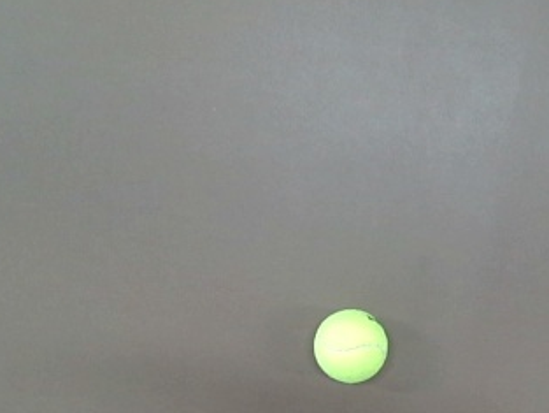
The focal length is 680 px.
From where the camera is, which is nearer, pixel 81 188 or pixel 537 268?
pixel 537 268

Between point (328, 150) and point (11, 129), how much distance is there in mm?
300

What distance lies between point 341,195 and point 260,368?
18.0cm

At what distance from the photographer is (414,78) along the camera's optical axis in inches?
24.37

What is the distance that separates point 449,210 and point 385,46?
0.515ft

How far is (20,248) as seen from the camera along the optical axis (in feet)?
2.226

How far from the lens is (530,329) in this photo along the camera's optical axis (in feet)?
1.976

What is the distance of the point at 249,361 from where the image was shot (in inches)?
25.31

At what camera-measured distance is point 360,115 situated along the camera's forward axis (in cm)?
62.7

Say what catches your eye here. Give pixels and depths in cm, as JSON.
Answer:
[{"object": "ball", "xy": [349, 348], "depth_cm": 58.0}]

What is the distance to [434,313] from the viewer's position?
0.616 meters

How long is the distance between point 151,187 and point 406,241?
24.2 cm

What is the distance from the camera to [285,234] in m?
0.638

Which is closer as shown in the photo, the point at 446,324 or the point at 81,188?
the point at 446,324

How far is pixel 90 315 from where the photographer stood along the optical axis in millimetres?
668

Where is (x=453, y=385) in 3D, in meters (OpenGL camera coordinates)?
(0.168, -0.168, -0.613)

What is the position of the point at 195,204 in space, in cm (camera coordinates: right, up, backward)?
(-7.2, 0.0, -65.1)
